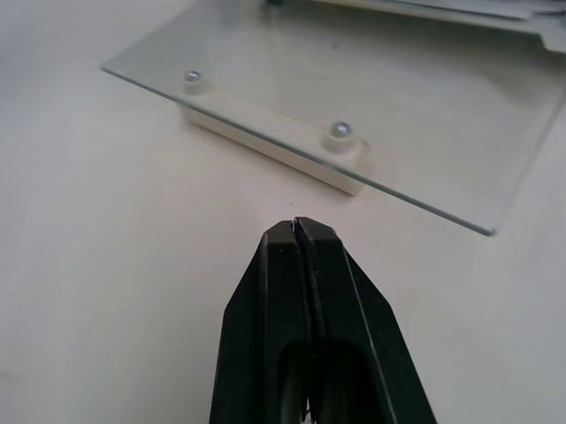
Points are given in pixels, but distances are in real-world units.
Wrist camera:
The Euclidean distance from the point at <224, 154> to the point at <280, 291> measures 14.6 cm.
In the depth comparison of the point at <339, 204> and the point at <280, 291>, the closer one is the point at <280, 291>.
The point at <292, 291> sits 6.4 cm from the camera.
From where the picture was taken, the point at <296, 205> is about 17.0 cm away.
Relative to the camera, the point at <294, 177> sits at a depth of 17.9 cm.
